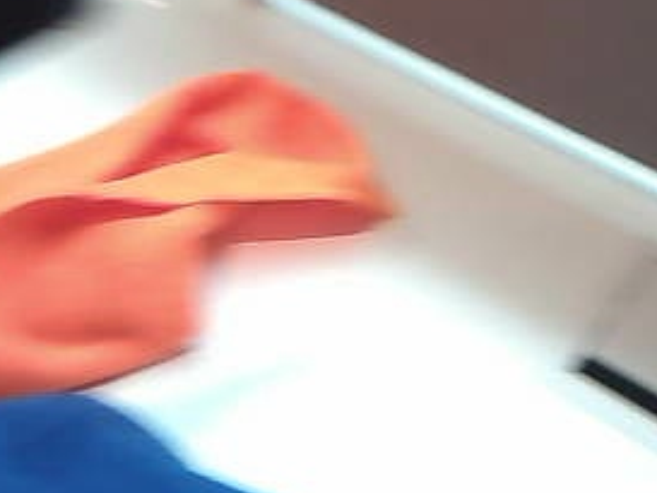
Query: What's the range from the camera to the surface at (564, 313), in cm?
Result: Approx. 54.1 centimeters.
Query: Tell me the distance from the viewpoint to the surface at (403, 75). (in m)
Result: Approx. 0.669 meters.
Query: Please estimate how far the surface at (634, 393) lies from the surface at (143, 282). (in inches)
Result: Approx. 9.1 inches.
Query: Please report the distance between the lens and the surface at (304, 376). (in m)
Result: Approx. 0.515 meters.
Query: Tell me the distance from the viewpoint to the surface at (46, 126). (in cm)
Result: Approx. 63.0 centimeters.
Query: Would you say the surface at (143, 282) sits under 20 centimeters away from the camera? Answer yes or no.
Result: No.
